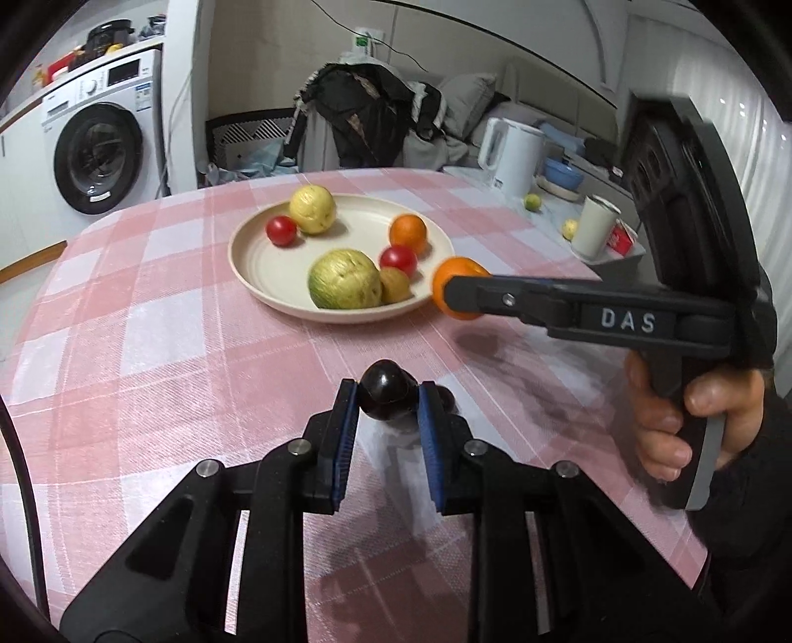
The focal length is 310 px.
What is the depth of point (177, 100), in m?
0.745
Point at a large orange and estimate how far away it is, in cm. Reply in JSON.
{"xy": [458, 266], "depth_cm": 16.2}
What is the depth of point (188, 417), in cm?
14.2
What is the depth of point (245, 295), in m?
0.225
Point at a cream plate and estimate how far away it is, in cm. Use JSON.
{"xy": [273, 273], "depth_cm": 24.3}
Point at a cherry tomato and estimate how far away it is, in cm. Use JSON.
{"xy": [281, 231], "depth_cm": 26.2}
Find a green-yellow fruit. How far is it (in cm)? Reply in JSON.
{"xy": [342, 280], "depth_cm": 18.3}
